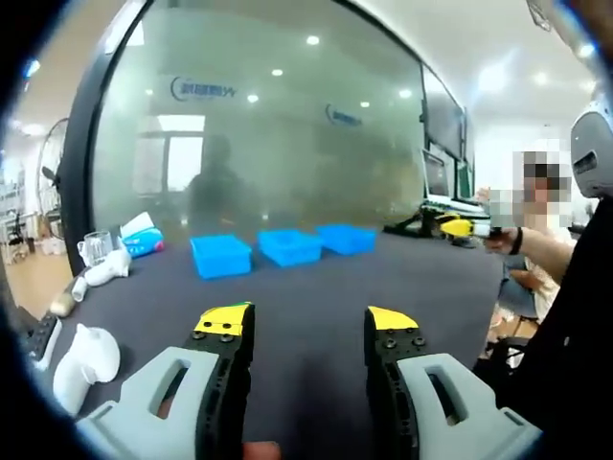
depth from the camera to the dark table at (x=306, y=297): 0.326 m.
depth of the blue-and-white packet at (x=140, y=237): 0.405 m.
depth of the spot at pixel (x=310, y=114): 0.759 m.
